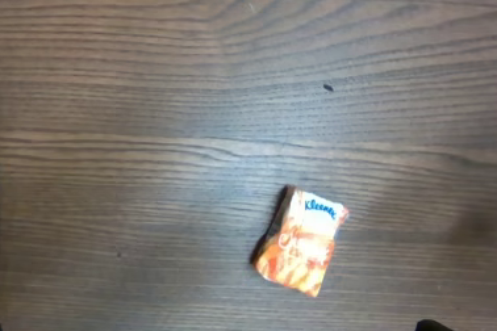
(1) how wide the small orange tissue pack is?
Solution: I'd estimate 5.0 centimeters.
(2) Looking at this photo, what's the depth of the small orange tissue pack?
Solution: I'd estimate 32.4 centimeters.
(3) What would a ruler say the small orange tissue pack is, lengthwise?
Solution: My estimate is 7.3 centimeters.
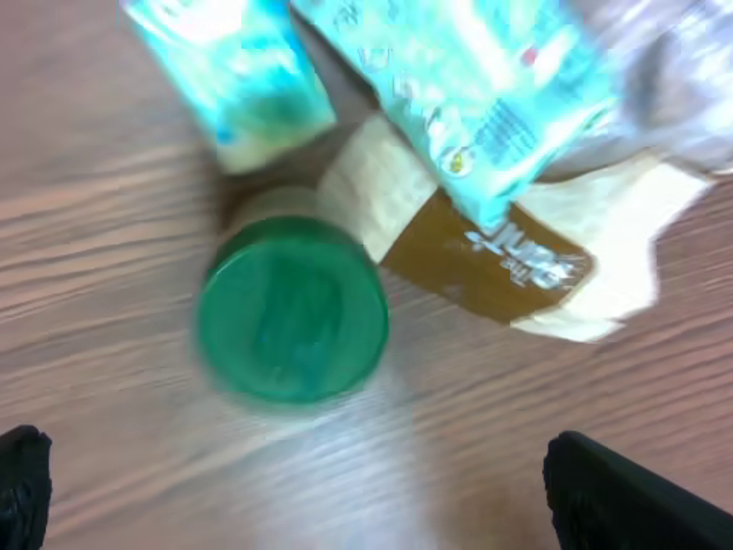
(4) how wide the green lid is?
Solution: I'd estimate 6.5 centimeters.
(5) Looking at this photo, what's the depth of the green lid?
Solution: I'd estimate 17.2 centimeters.
